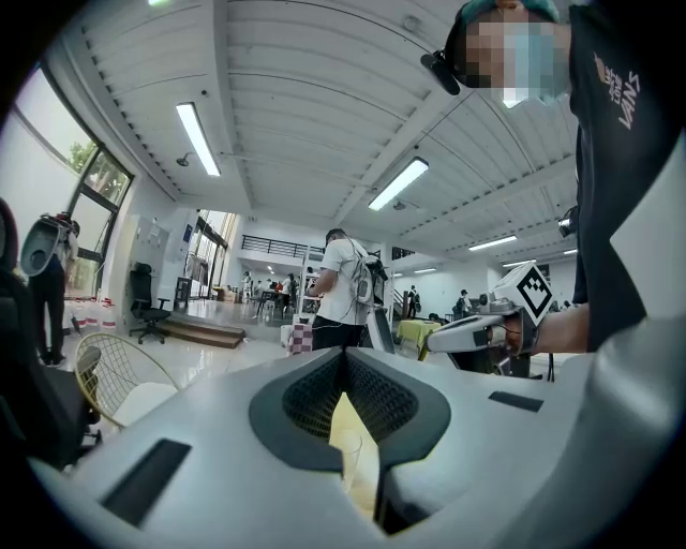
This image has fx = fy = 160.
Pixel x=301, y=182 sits 2684 millimeters from the camera.
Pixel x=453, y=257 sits 4679 millimeters from the camera.
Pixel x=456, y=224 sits 3409 millimeters from the camera.
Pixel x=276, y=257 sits 5116 millimeters from the camera.
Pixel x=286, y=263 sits 5167 millimeters from the camera.
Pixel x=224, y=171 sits 2203 millimeters from the camera.
